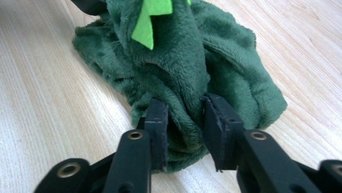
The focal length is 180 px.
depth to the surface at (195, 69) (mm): 91
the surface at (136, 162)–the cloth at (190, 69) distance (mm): 53
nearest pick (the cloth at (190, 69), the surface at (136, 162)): surface at (136, 162)
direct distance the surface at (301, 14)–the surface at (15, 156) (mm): 362
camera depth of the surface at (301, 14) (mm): 251
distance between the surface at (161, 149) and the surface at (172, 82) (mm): 34
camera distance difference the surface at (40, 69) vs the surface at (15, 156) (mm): 32
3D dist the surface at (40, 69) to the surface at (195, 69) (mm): 141
